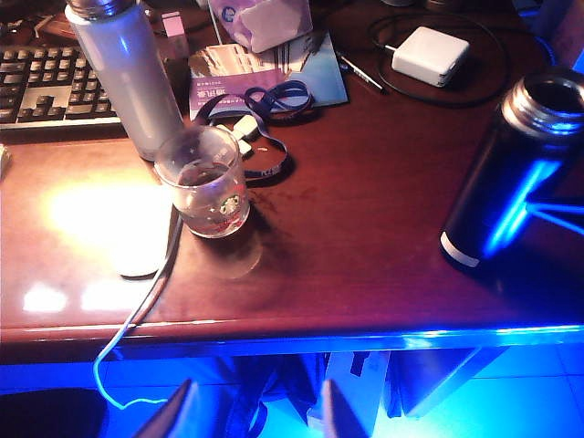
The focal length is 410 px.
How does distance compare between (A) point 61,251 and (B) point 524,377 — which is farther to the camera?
(B) point 524,377

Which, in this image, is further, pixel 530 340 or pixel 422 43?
pixel 422 43

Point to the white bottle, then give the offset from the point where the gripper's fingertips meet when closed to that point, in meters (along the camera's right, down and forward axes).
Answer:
(126,77), offset (-0.160, -0.178, 0.313)

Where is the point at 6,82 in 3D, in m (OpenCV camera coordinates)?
(-0.389, -0.183, 0.550)

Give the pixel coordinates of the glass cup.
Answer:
(203, 181)

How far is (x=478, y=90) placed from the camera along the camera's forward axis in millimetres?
559

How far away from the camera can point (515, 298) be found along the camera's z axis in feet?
1.294

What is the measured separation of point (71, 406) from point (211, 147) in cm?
48.2

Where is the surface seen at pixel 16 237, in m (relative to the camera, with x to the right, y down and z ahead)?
(-0.308, 0.019, 0.453)

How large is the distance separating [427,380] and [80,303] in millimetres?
726

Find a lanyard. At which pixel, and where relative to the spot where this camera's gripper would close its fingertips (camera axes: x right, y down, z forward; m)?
[269,109], offset (-0.030, -0.182, 0.447)

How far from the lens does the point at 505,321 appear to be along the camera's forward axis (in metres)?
0.383

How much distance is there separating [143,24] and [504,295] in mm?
424

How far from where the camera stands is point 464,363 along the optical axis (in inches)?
26.21

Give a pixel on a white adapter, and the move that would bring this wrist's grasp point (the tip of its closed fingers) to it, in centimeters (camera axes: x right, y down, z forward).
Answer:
(431, 55), offset (18.6, -26.0, 46.6)

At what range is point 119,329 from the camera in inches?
15.46

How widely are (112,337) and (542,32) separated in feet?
2.546

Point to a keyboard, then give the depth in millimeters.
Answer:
(46, 82), 549 millimeters

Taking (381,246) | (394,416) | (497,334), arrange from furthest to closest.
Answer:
1. (394,416)
2. (381,246)
3. (497,334)

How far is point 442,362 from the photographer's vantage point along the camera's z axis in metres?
0.775

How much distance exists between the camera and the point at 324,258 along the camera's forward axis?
0.425 metres

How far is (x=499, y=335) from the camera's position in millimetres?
386
